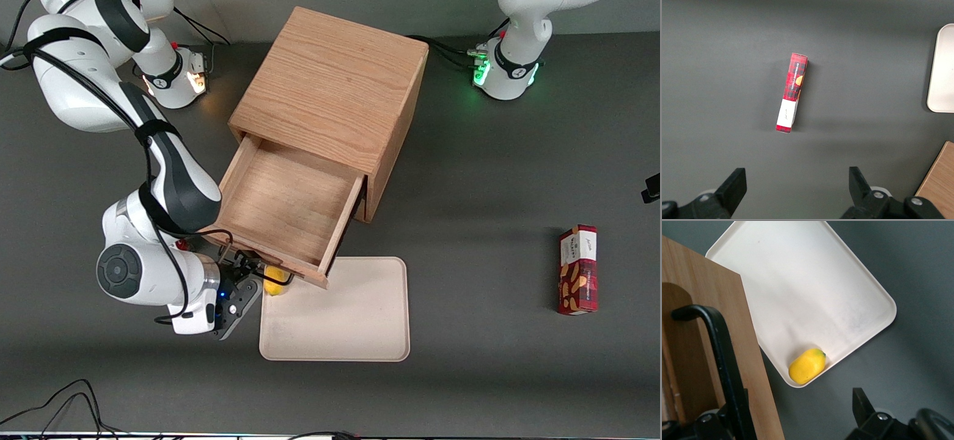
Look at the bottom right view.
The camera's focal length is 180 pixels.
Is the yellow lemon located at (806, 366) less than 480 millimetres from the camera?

Yes

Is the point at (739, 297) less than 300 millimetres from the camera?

Yes

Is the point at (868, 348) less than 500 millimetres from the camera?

Yes

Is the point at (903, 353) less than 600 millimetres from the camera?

Yes

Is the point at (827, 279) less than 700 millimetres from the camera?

Yes

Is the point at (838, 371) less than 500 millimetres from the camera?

Yes

